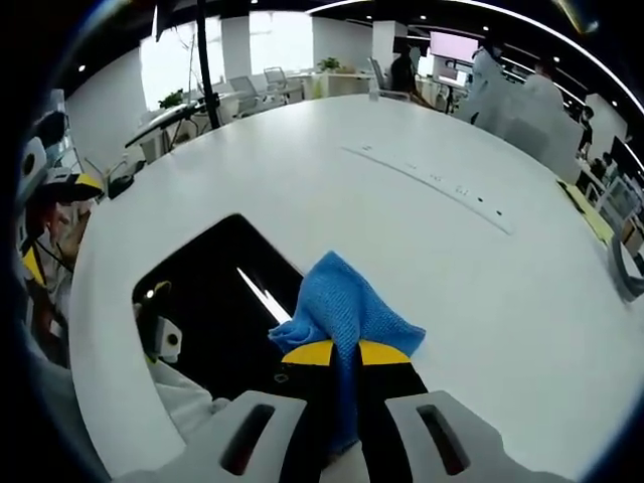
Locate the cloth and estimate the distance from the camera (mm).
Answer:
(347, 307), 116 mm

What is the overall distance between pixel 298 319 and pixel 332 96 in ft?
13.507

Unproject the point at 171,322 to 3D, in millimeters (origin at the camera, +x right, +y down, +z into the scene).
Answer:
(-138, 65, 132)

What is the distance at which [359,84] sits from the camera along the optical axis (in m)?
3.258

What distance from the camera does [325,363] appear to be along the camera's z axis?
3.24 inches

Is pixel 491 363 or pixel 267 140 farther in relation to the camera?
pixel 267 140

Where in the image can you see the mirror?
[210, 292]

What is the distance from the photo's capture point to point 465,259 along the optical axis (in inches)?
7.06

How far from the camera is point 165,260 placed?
0.176 metres

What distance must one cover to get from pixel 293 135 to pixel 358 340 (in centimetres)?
41.4

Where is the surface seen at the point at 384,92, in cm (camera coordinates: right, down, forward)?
(48.3, -146.2, 159.8)

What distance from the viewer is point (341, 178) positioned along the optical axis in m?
0.269

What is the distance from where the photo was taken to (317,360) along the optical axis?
8.5cm

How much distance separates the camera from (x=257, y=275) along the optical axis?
0.166 meters

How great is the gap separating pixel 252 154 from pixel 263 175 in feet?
0.324

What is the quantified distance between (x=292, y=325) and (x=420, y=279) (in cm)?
11.0

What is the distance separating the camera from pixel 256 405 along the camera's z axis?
0.170 ft

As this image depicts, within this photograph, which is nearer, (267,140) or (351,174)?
(351,174)

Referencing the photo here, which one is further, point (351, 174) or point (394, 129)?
point (394, 129)
